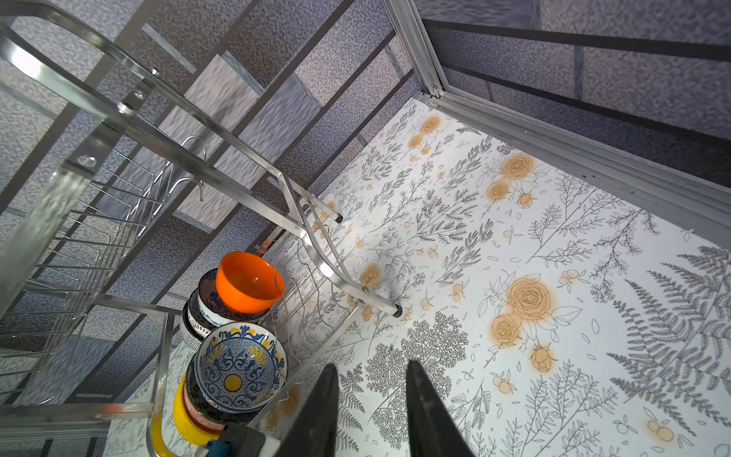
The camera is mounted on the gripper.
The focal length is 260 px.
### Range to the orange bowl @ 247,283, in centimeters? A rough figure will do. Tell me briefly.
The camera sees the orange bowl @ 247,283 at a depth of 45 centimeters.

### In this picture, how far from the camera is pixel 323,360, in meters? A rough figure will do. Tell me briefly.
In camera coordinates, pixel 323,360 has a depth of 0.39 meters.

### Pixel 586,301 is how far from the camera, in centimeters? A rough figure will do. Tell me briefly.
In camera coordinates, pixel 586,301 has a depth of 25 centimeters.

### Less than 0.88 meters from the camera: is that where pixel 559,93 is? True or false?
True.

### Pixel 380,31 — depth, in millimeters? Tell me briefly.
Pixel 380,31 is at a depth of 531 millimeters.

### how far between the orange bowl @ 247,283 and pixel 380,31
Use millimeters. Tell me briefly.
Measured in 3D, the distance from the orange bowl @ 247,283 to pixel 380,31 is 535 millimeters.

